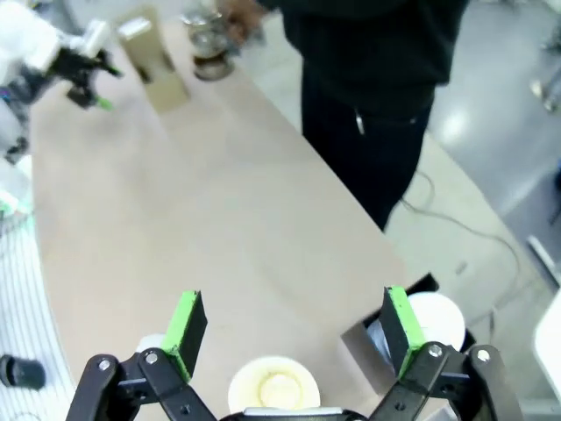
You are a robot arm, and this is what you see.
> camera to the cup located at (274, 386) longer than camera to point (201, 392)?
No.
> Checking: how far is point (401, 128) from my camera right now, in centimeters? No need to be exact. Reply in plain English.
The camera is separated from point (401, 128) by 58 centimeters.
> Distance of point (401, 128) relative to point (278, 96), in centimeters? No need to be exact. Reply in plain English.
Point (401, 128) lies at a distance from point (278, 96) of about 146 centimeters.
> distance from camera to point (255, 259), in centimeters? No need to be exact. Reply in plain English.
Point (255, 259) appears at a camera distance of 52 centimeters.
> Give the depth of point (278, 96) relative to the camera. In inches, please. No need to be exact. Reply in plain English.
The camera is separated from point (278, 96) by 75 inches.
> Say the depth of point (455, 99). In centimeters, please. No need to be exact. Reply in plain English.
The range from the camera to point (455, 99) is 195 centimeters.
